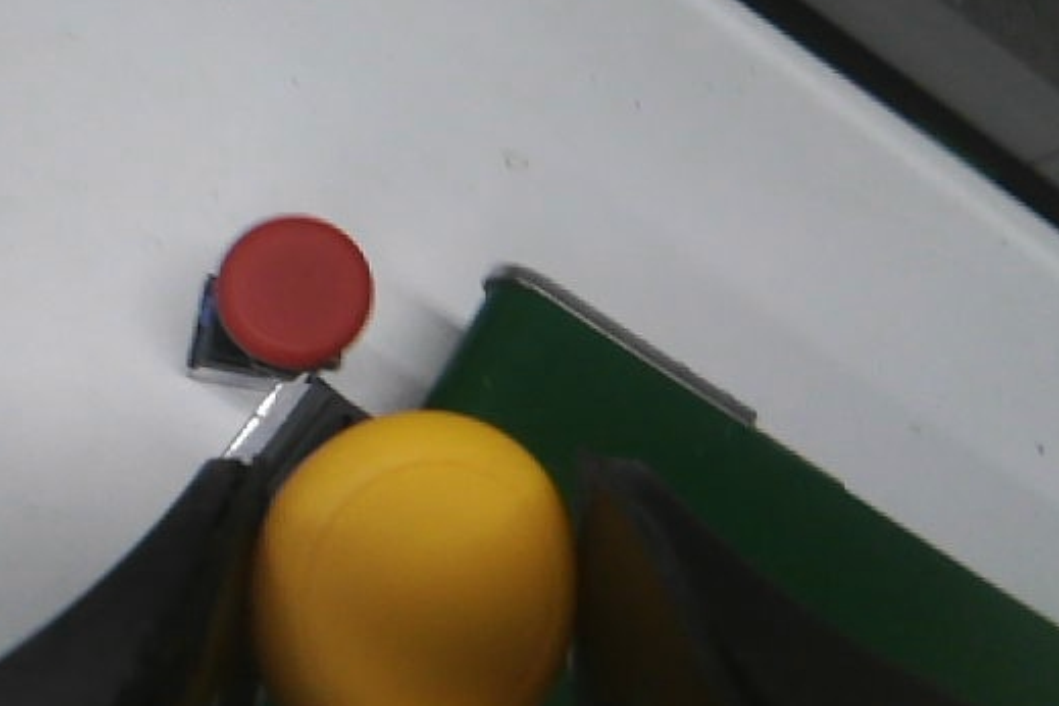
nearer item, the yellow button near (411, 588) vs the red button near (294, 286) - the yellow button
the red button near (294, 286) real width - 3.6 centimeters
